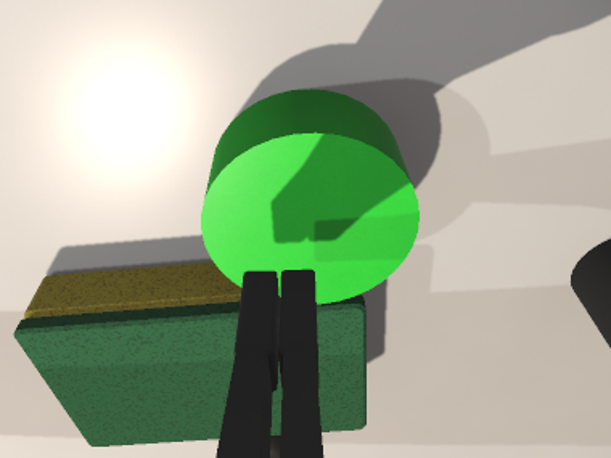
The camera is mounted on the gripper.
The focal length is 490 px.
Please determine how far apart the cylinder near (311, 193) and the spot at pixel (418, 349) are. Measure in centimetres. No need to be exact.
It comes to 10 centimetres.

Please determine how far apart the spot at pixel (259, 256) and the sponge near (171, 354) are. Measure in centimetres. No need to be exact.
It comes to 5 centimetres.

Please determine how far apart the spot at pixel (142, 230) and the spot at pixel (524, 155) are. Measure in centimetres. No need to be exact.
It comes to 11 centimetres.

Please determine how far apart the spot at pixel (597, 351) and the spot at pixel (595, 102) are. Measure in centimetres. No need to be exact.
It comes to 11 centimetres.

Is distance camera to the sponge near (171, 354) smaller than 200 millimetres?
Yes

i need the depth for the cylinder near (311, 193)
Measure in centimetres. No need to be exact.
Approximately 11 centimetres.

